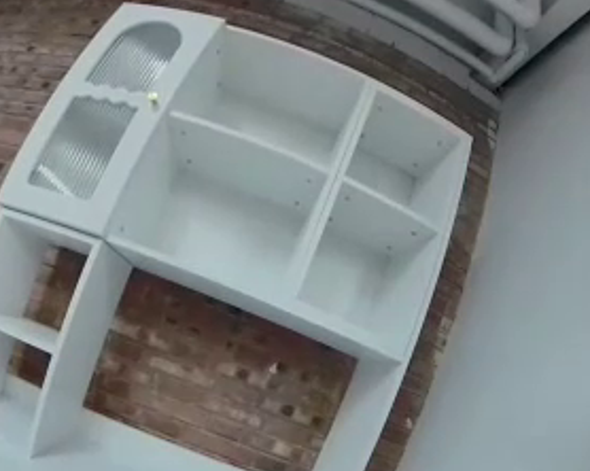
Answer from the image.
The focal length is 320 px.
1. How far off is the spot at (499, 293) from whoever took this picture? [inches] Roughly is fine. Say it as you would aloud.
thirty-six inches
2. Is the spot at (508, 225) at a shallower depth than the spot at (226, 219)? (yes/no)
no
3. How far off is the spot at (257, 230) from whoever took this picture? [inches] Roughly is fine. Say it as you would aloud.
thirty-six inches
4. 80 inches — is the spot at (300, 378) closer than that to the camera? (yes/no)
yes
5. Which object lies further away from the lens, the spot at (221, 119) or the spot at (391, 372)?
the spot at (221, 119)
